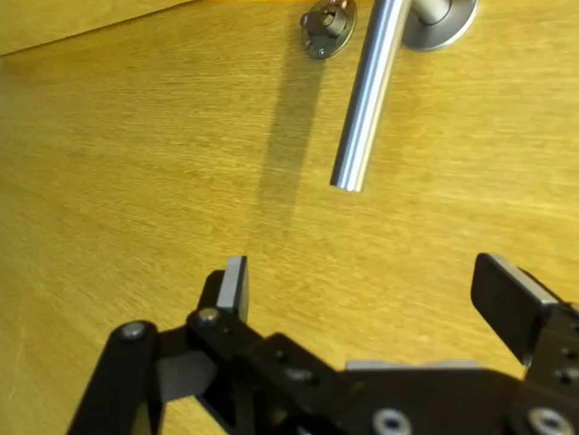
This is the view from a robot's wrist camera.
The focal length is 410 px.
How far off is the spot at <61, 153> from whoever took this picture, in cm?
about 61.0 centimetres
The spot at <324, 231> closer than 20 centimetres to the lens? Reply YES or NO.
NO
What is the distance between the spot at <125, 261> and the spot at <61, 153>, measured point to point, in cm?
about 26.1 centimetres
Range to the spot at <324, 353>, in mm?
about 282 millimetres
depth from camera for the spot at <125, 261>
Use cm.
about 46.2 centimetres
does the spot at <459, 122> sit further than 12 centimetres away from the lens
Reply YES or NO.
YES
